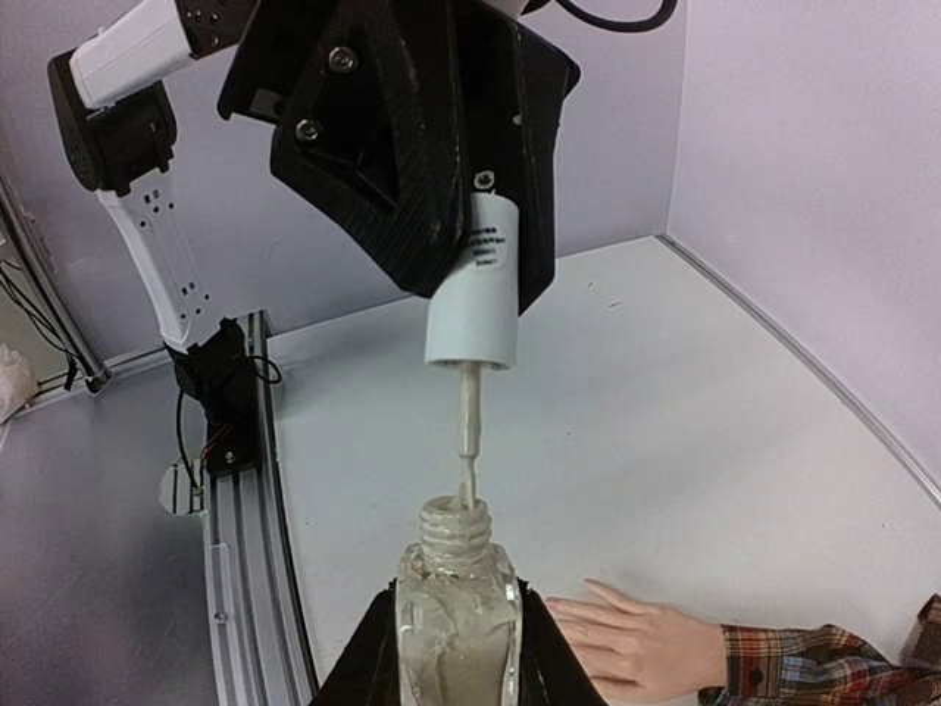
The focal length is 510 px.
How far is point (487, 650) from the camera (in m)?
0.071
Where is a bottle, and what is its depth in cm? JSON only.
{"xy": [459, 602], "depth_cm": 7.5}
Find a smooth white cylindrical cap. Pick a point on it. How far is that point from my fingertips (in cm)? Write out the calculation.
Where the fingertips would meet: at (470, 607), depth ≈ 9.4 cm
Smooth white cylindrical cap: at (475, 308), depth ≈ 8.5 cm
Forward = object depth − fingertip depth = 8.5 − 9.4 = -0.9 cm
Right of the fingertips ≈ 0.0 cm
Down from the fingertips ≈ -5.9 cm
Total distance = √(forward² + right² + down²) = √((-0.9)² + 0.0² + (-5.9)²) = 6.0 cm
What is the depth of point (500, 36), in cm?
11.0
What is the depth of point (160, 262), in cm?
41.7
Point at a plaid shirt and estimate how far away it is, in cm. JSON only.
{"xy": [815, 668], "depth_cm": 28.7}
